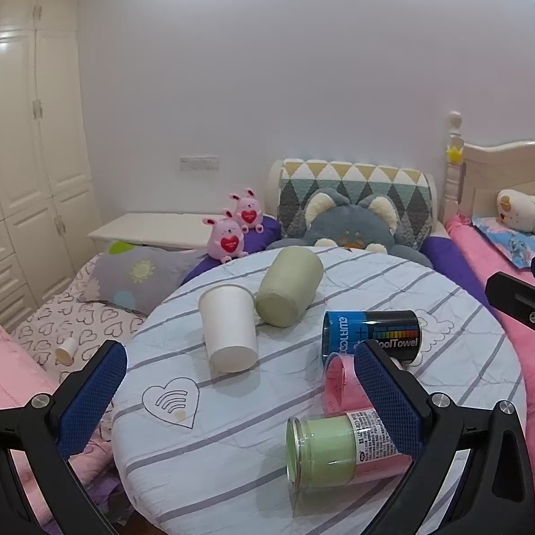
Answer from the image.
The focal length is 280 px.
**Question:** Set the gripper width for the sage green cylindrical cup seen at (288, 287): how wide is it? Answer in a sentence.
**Answer:** The width across the sage green cylindrical cup seen at (288, 287) works out to 7.6 centimeters.

**Question:** What would a ruler say the white paper cup seen at (229, 329) is, lengthwise? Answer in a sentence.
**Answer:** The physical length of the white paper cup seen at (229, 329) comes to roughly 10.3 centimeters.

**Question:** open gripper how much for the white paper cup seen at (229, 329)? Answer in a sentence.
**Answer:** The white paper cup seen at (229, 329) is approximately 6.0 centimeters in width.

**Question:** distance from the white paper cup seen at (229, 329) to the pale blue striped cloth seen at (244, 450)? Answer in a sentence.
**Answer:** The distance from the white paper cup seen at (229, 329) to the pale blue striped cloth seen at (244, 450) is 12.9 centimeters.

**Question:** need distance the pink label seen at (378, 470) to the sage green cylindrical cup seen at (288, 287)
Answer in a sentence.
**Answer:** The estimated distance from the sage green cylindrical cup seen at (288, 287) to the pink label seen at (378, 470) is 24.1 centimeters.

